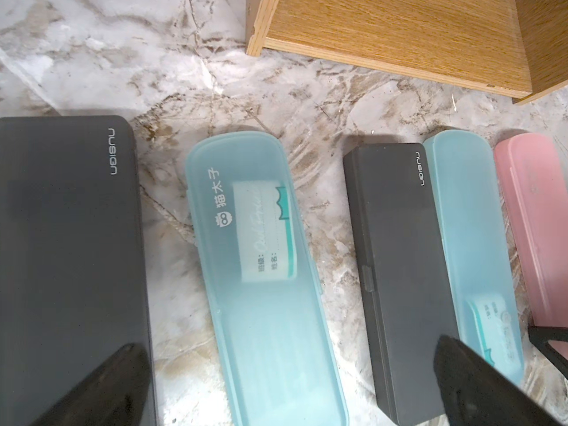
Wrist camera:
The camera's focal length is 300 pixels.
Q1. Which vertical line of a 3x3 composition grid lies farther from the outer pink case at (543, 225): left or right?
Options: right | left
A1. left

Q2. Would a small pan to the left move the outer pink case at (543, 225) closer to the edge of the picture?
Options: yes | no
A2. yes

